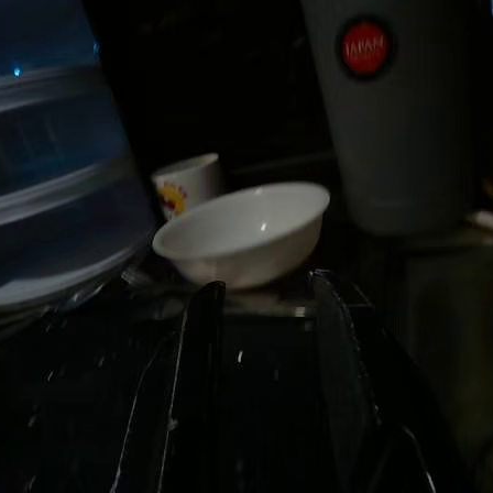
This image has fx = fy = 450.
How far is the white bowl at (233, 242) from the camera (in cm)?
36.6
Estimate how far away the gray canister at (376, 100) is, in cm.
35.2
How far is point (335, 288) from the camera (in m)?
0.093
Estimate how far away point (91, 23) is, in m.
0.523
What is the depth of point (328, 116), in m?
0.396
